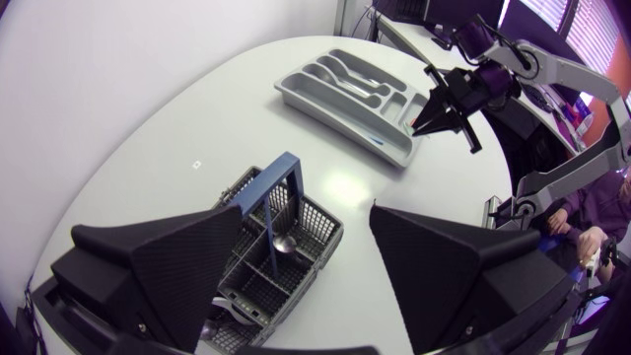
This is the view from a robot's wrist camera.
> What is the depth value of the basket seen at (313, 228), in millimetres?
About 338 mm
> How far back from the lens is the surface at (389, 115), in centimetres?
About 53.3 cm
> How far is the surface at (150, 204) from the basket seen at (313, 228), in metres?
About 0.340 m
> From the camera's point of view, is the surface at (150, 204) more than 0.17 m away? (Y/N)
Y
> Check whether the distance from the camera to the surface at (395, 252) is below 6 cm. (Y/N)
N
